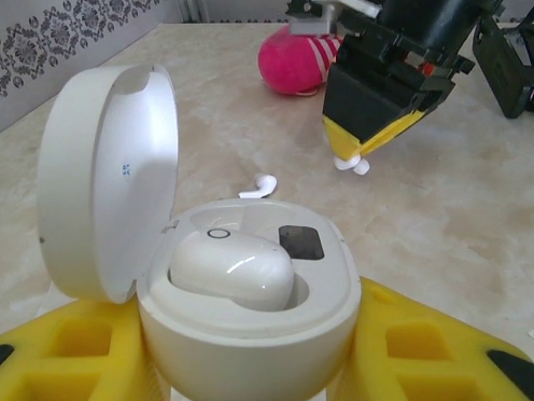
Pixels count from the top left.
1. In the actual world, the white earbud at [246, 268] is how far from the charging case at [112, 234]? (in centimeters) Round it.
2 centimetres
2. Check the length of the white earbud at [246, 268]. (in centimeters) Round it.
2 centimetres
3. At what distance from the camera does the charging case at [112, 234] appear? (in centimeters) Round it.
7 centimetres
